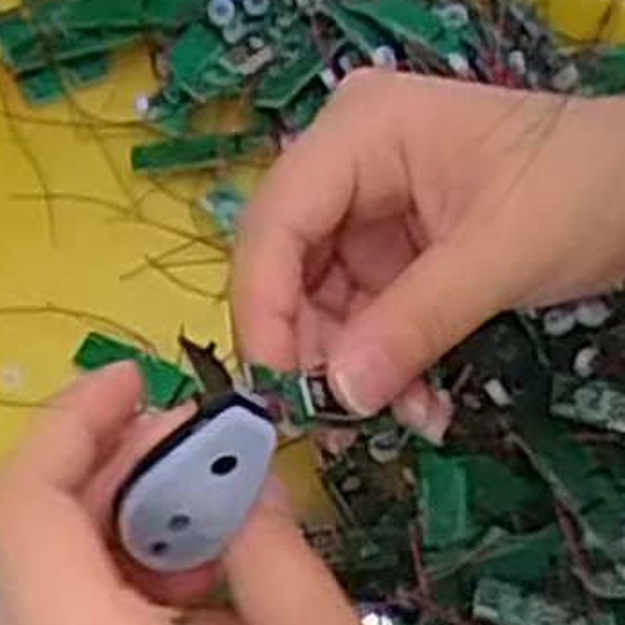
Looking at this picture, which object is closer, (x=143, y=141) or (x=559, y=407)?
(x=559, y=407)

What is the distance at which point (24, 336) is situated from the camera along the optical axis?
0.408 metres

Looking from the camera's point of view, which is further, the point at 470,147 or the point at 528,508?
the point at 528,508

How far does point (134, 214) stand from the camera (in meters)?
0.428

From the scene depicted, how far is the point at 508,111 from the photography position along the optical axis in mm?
319

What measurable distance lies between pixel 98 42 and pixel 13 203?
6.1 cm

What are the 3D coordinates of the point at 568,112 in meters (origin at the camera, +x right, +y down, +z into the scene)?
(0.057, -0.045, 0.325)

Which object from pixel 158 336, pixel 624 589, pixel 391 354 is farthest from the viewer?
pixel 158 336

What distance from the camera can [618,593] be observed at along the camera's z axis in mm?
368

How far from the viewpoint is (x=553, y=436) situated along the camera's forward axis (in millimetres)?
380

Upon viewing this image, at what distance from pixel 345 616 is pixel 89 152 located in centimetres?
22.9

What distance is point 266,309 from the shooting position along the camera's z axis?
291mm

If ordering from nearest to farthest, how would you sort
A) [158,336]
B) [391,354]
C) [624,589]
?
[391,354] < [624,589] < [158,336]

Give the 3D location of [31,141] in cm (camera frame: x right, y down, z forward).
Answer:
(-8.6, -5.2, 43.5)

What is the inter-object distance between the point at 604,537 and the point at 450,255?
10.7 centimetres

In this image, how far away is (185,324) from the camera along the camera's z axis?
0.413m

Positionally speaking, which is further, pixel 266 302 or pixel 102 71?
pixel 102 71

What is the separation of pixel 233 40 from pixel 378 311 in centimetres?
17.6

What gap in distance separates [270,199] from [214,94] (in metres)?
0.144

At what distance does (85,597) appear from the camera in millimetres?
231

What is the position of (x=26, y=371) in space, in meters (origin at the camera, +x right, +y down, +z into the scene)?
(-0.082, 0.017, 0.403)

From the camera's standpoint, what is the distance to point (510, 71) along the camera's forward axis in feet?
1.428

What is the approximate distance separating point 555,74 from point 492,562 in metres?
0.157
